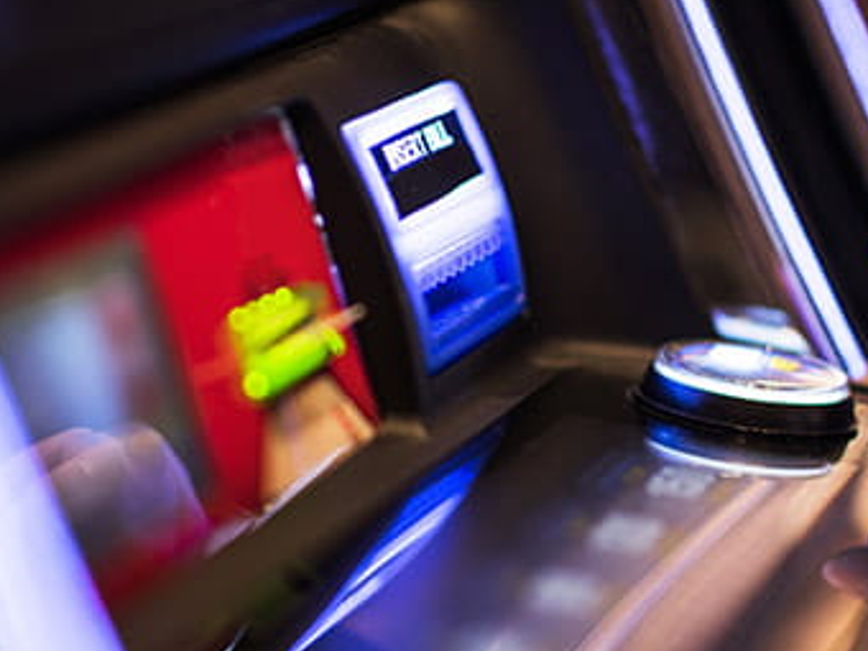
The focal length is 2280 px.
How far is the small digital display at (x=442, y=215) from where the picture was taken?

78.9 cm

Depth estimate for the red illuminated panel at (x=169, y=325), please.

70.2 cm

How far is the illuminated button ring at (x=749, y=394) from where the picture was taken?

80.7 cm

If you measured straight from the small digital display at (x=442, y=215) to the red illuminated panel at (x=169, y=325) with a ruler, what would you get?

12.4 cm

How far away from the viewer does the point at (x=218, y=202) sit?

72.7 cm

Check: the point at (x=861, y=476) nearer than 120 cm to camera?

yes

